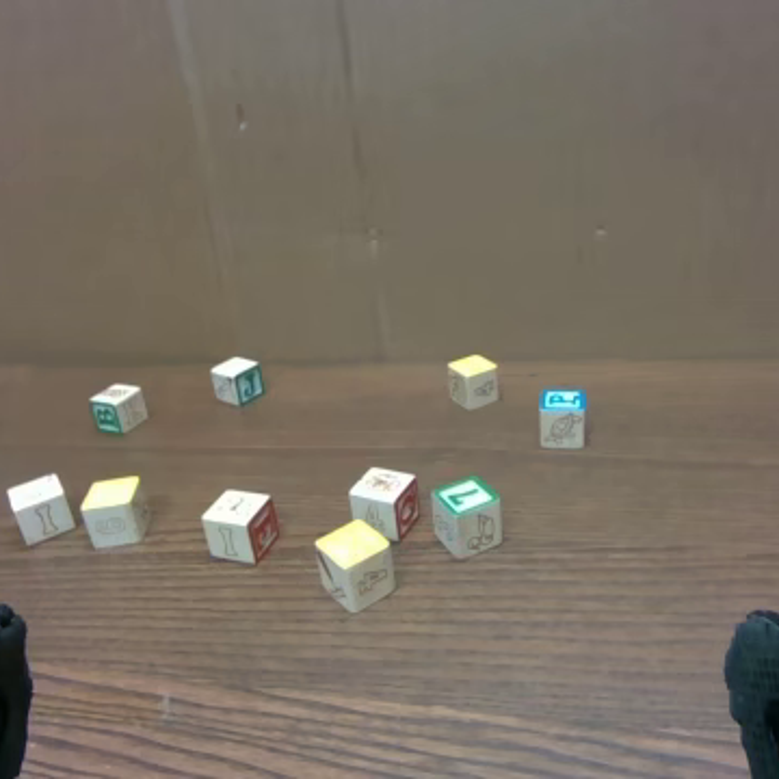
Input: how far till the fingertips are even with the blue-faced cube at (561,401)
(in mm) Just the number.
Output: 362
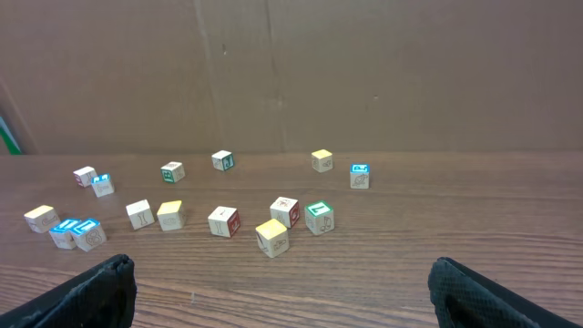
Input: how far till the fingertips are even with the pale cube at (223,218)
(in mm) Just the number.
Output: 261
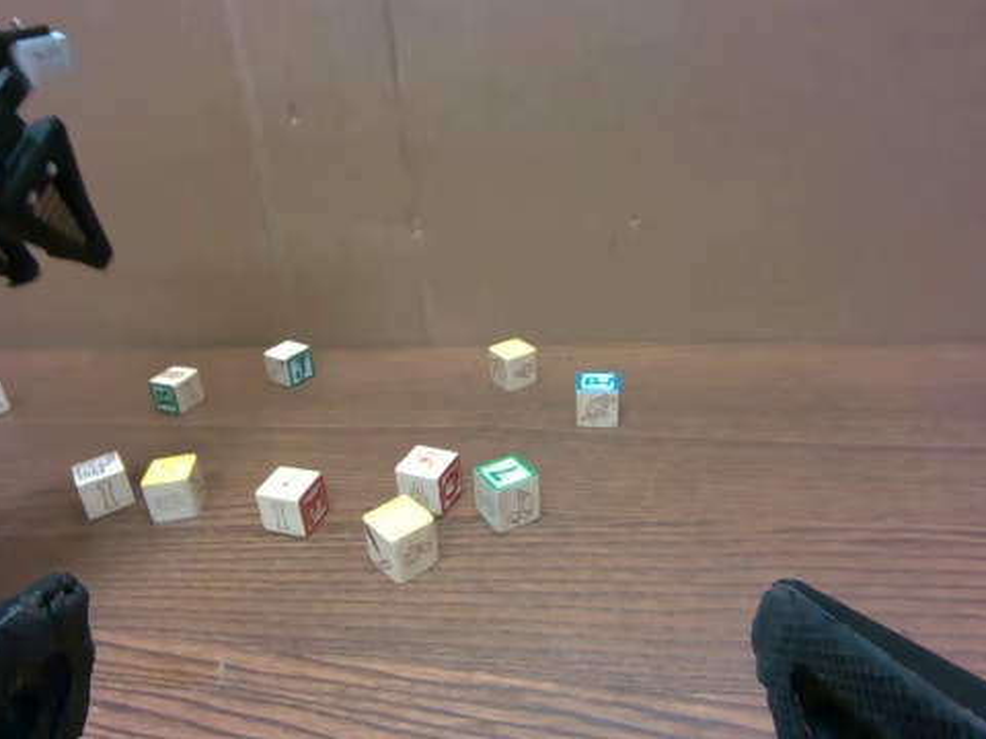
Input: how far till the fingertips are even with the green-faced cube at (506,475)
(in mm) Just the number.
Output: 257
